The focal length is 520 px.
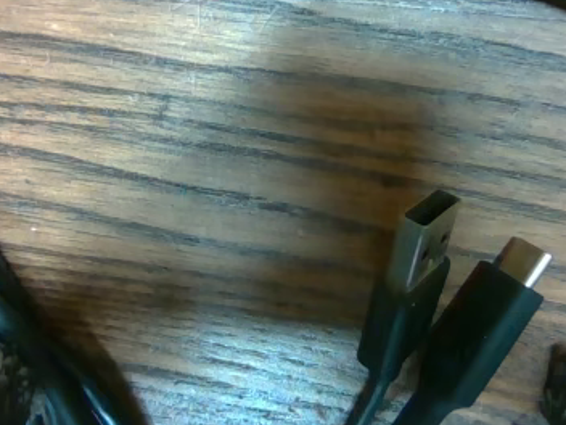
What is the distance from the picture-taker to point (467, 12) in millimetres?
86

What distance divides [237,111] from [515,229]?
5.5 centimetres

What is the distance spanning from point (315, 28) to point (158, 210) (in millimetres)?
45

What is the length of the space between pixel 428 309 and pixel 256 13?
61 millimetres

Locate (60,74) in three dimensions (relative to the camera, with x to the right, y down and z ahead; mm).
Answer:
(-42, -26, 98)

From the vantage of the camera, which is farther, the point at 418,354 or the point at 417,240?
the point at 418,354

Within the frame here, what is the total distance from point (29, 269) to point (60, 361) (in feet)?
0.063

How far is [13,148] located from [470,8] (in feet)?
0.291

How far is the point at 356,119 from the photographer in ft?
0.303

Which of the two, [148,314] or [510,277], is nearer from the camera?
[510,277]

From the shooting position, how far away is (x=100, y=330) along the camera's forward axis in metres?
0.108

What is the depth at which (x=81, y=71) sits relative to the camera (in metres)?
0.097

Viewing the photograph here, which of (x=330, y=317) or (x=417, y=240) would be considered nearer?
(x=417, y=240)

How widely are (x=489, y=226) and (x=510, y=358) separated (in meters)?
0.026

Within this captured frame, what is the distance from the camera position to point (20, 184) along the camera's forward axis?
0.340 ft

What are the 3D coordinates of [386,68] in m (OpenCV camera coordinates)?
(0.018, -0.025, 0.090)

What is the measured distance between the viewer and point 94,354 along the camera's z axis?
0.358 ft

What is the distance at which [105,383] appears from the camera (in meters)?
0.110

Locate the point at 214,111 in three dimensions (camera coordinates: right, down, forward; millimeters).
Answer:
(-12, -19, 96)

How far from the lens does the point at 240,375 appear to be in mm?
106

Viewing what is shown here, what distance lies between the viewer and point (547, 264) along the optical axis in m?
0.092
